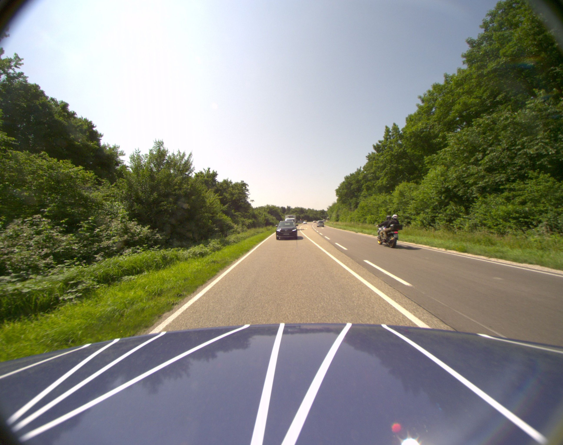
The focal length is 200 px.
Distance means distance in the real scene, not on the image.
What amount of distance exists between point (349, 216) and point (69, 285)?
49.9 m

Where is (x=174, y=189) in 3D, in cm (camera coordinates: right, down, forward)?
(-713, -234, 1299)

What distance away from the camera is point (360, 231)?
2387 centimetres

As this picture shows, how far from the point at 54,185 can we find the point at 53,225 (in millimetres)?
3331

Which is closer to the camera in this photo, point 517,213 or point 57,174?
point 57,174

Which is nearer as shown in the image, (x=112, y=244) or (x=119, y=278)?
(x=119, y=278)

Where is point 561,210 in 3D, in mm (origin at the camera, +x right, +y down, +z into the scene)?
(12294, -634, 8713)

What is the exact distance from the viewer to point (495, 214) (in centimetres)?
1080

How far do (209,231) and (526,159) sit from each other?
22.7m

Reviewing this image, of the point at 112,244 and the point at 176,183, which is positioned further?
the point at 176,183

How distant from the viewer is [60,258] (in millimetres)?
6282

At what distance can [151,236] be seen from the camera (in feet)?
35.0

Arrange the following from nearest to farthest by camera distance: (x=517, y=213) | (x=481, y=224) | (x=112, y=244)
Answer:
1. (x=112, y=244)
2. (x=517, y=213)
3. (x=481, y=224)

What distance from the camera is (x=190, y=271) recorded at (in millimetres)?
6766

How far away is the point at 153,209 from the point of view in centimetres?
1207

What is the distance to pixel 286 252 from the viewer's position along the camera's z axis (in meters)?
10.5

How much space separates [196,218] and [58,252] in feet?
32.3

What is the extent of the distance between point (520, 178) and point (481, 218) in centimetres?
390

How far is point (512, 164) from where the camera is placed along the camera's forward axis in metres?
13.0

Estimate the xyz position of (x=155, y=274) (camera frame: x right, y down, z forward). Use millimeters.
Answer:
(-4140, 1611, 6449)

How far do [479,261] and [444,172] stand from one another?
11.3 m

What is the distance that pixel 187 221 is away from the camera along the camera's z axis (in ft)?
49.5

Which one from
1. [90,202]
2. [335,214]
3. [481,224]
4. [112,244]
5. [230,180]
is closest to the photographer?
[112,244]
